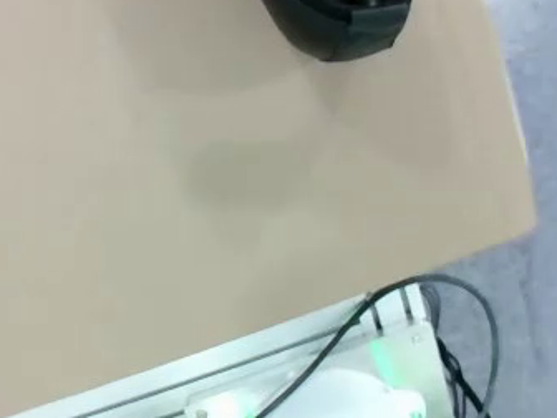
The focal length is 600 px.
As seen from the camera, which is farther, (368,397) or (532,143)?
(532,143)

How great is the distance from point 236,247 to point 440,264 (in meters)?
0.131

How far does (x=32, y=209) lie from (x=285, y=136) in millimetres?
155

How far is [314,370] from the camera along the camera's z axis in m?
0.510

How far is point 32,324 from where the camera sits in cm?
36.0

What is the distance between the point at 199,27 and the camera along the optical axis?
0.324 meters

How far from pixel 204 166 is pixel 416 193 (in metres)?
0.128

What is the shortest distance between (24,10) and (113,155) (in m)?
0.099

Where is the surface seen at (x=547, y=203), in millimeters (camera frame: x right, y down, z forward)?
(640, -28, 1345)

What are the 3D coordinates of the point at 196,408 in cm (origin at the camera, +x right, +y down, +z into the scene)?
(-7.4, 18.2, 53.1)

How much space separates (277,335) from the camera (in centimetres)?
51.7

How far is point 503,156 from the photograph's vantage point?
1.194 feet

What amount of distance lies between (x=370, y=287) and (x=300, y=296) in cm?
4.5

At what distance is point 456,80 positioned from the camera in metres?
0.347

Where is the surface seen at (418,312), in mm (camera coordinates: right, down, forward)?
(129, 92, 538)

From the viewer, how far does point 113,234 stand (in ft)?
1.150

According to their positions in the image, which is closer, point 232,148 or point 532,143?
point 232,148

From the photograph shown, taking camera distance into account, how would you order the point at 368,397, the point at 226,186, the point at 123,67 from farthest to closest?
the point at 368,397, the point at 226,186, the point at 123,67

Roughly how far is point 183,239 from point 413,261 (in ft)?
0.473

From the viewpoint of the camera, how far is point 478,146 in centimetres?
36.0

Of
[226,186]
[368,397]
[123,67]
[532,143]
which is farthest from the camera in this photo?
[532,143]

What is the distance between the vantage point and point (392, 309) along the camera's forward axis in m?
0.537

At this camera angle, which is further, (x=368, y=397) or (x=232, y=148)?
(x=368, y=397)
